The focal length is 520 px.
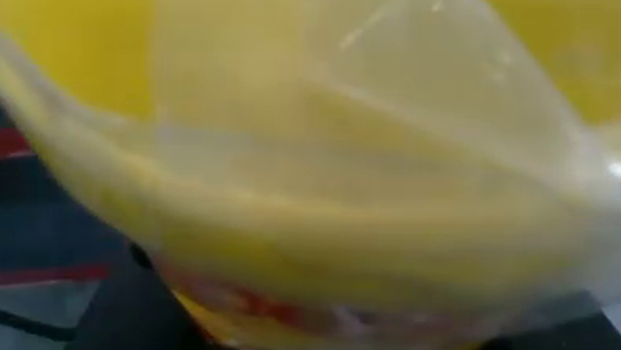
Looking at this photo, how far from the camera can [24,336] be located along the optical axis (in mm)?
939

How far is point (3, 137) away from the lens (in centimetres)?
57.1

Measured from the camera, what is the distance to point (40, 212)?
3.091 ft

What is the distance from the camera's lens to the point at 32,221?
3.075ft

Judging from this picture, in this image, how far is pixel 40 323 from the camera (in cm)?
95.7

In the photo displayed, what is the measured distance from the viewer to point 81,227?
93.1 cm
